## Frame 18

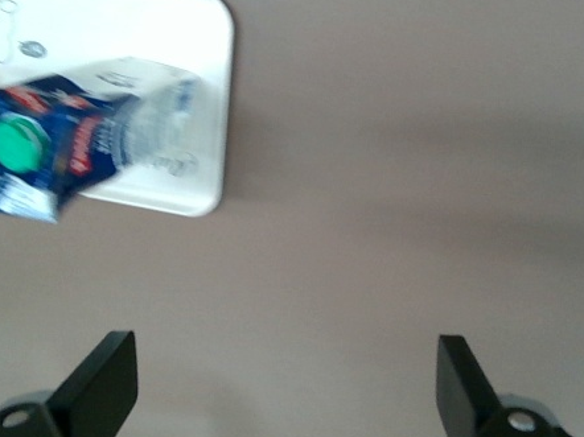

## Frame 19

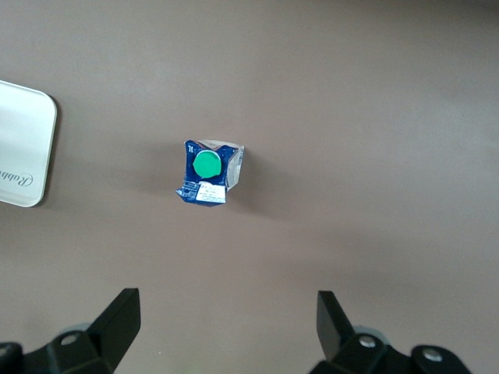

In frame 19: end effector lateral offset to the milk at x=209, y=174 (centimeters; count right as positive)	-4
